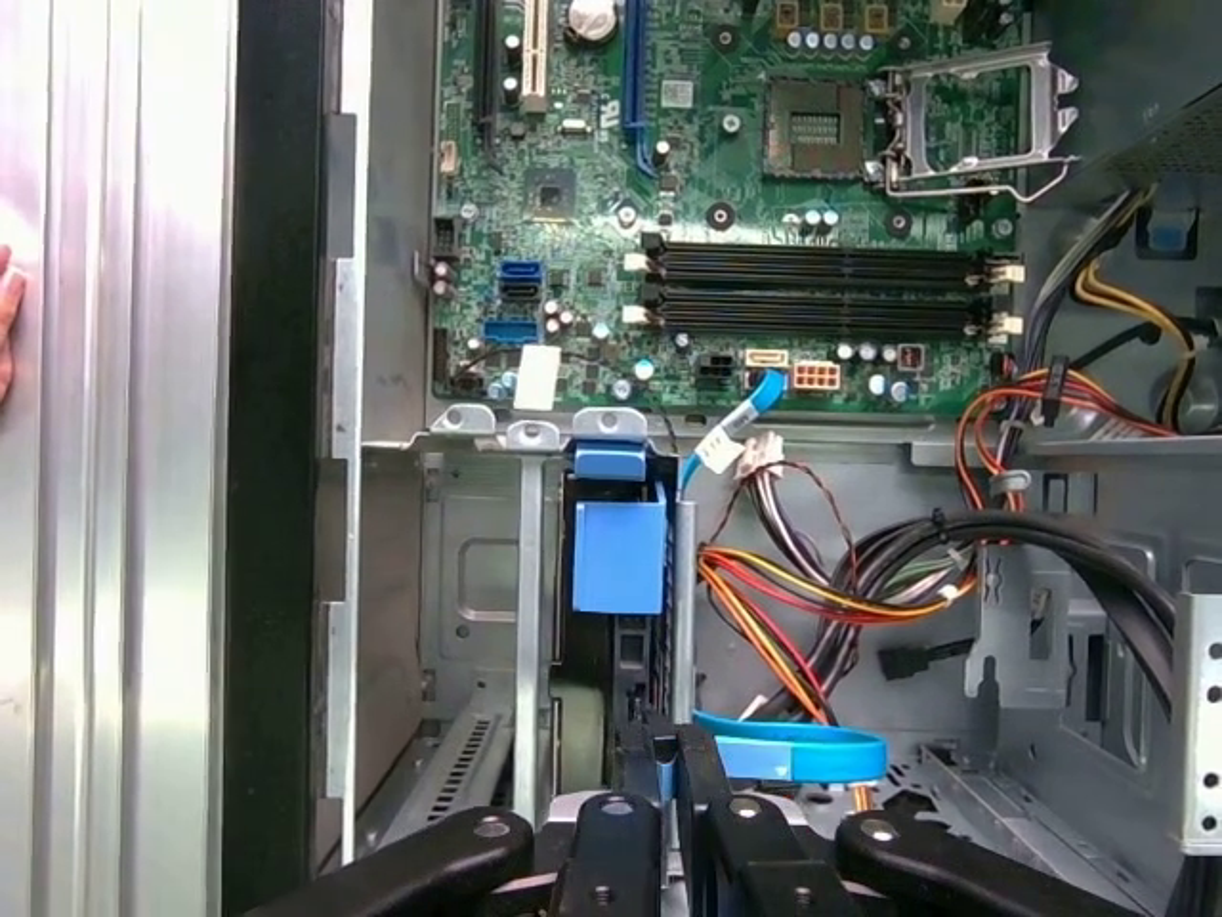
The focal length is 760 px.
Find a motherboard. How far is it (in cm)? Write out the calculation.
Location: (669, 205)
Edges: (435, 196), (1015, 209)
Size in the image = √((1015 - 435)² + (209 - 196)²) = 580 px
Real size ≈ 24.4 cm
Depth = focal length · real size / size in the image = 760 · 24.4 / 580 = 32.0 cm
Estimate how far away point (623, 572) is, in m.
0.18
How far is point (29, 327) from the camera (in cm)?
33.6
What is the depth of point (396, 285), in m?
0.27
